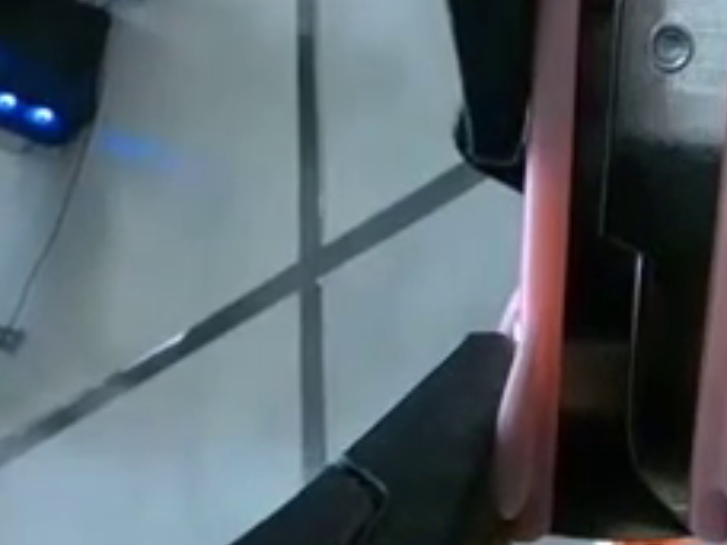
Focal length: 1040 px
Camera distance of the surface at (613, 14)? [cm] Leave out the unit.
8.5
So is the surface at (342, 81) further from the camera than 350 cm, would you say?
No
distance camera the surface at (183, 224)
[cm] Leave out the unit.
286.9
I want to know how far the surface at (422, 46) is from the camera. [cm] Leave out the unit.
227.4
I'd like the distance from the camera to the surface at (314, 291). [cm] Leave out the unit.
231.1
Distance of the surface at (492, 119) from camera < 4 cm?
No
